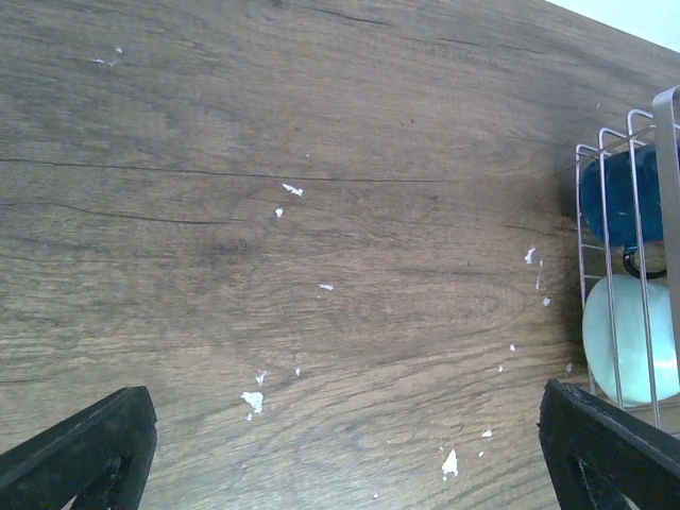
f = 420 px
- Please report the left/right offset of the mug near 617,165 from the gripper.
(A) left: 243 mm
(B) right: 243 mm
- B
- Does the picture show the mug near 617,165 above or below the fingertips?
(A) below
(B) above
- B
